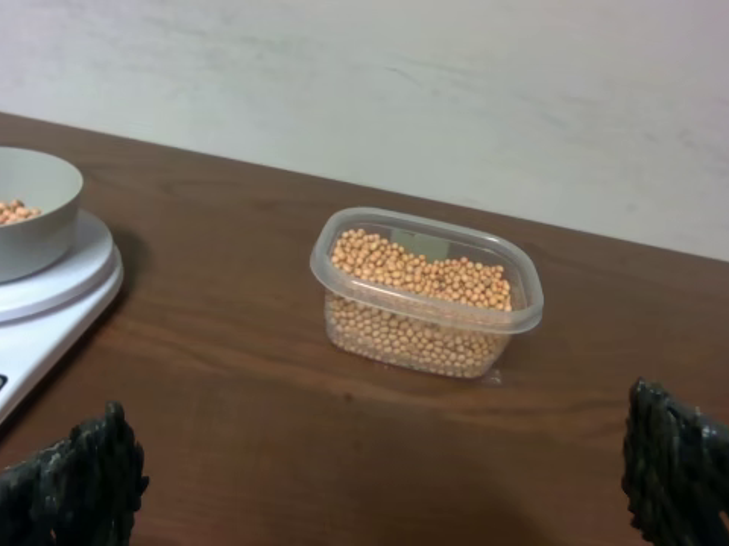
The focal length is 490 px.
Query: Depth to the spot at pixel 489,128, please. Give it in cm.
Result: 56.5
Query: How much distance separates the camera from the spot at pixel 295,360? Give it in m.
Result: 0.346
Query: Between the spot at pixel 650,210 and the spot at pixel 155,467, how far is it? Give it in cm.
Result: 59.9
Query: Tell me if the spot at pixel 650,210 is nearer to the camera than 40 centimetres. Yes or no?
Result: No
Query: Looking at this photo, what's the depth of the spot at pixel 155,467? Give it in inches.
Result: 10.3
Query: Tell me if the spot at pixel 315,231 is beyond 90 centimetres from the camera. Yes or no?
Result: No
